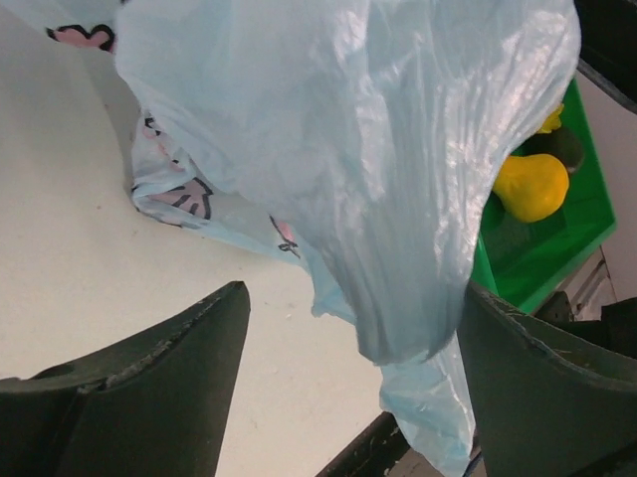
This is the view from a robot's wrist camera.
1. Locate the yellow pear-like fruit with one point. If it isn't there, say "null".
(530, 185)
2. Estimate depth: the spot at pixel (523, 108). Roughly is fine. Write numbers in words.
eleven centimetres
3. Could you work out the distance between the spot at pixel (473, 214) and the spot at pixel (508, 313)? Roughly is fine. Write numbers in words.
three centimetres
